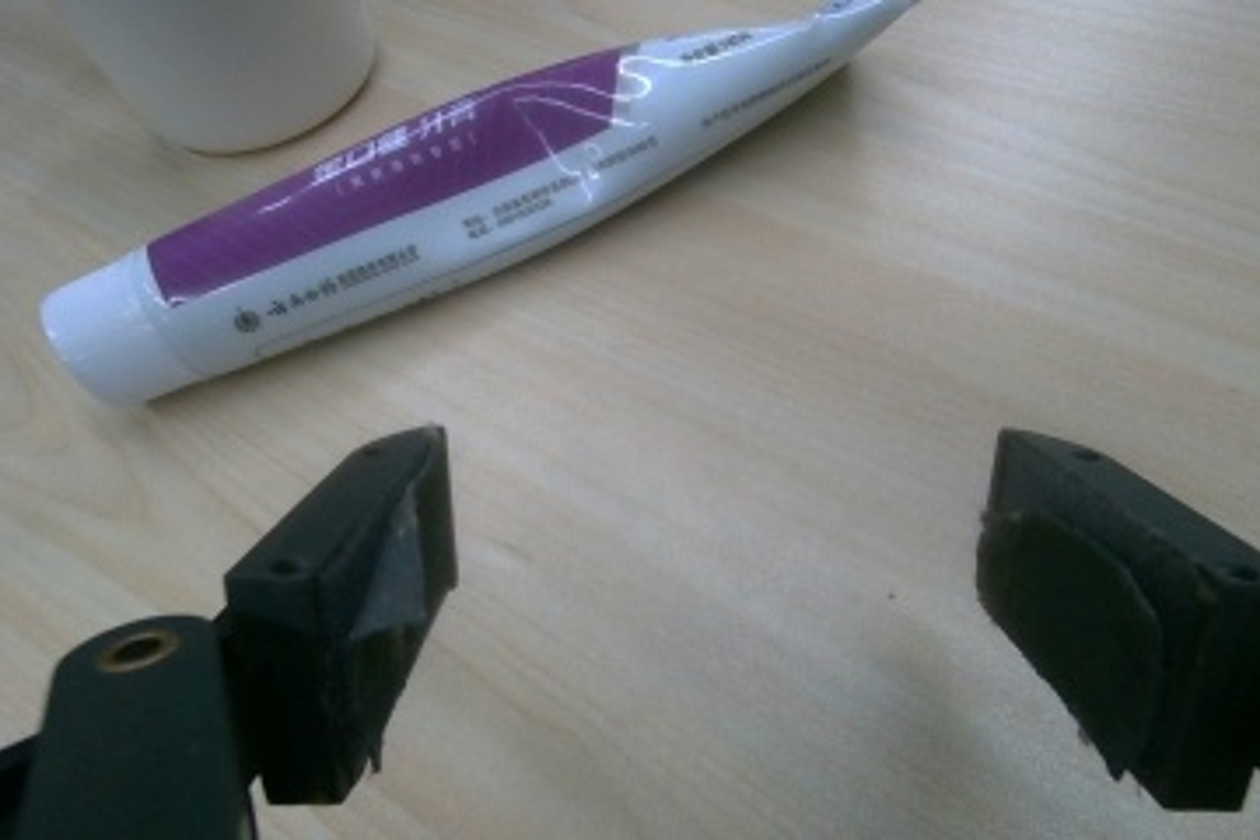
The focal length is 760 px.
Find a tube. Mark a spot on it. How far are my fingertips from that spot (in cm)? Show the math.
Where the fingertips would meet: at (706, 464), depth ≈ 11.2 cm
Tube: at (474, 183), depth ≈ 16.0 cm
Ahead = object depth - fingertip depth = 16.0 - 11.2 = 4.8 cm
Right of the fingertips ≈ -4.5 cm
Down from the fingertips ≈ -5.6 cm
Total distance = √(ahead² + right² + down²) = √(4.8² + (-4.5)² + (-5.6)²) = 8.6 cm
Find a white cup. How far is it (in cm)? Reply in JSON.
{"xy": [232, 71], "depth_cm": 19.0}
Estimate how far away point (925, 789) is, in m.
0.11
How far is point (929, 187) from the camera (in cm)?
17.7
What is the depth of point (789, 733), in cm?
11.9
